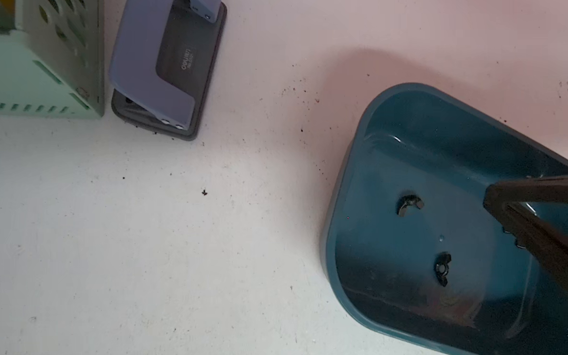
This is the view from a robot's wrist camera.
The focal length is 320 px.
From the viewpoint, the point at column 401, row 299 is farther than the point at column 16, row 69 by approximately 7.3 cm.
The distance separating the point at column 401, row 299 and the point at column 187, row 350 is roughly 17.0 cm.
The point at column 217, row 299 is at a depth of 24.1 cm.
